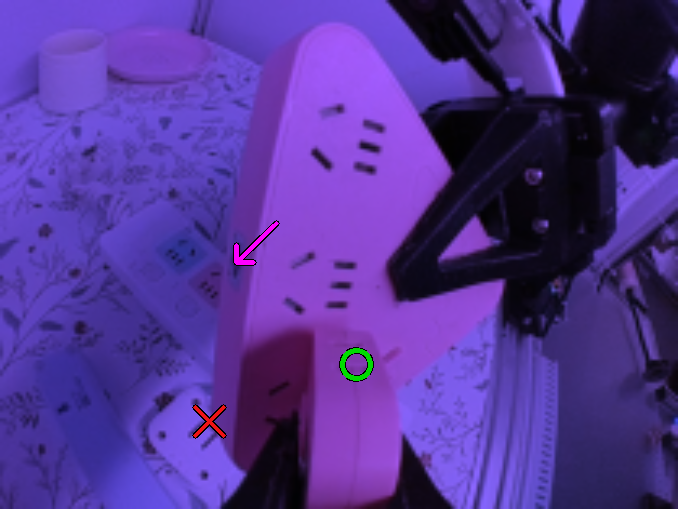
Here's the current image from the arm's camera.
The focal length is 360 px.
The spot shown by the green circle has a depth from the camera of 81 mm.
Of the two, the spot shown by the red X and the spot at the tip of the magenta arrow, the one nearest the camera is the spot at the tip of the magenta arrow.
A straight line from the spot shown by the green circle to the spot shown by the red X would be 199 mm long.
